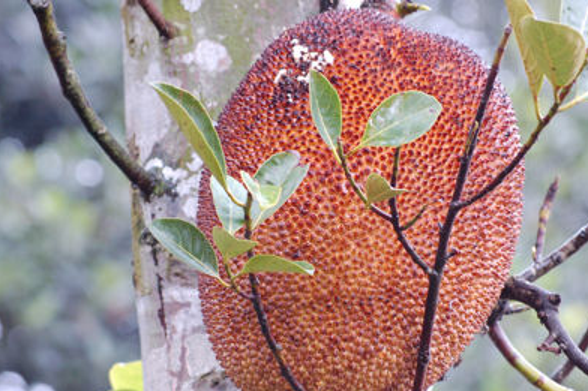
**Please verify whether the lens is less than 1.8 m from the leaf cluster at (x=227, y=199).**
yes

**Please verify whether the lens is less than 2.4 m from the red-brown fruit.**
yes

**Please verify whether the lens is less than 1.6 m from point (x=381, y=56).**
yes

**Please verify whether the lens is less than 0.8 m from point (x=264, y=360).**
no

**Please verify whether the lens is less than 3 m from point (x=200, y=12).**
yes

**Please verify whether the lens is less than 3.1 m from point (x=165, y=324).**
yes

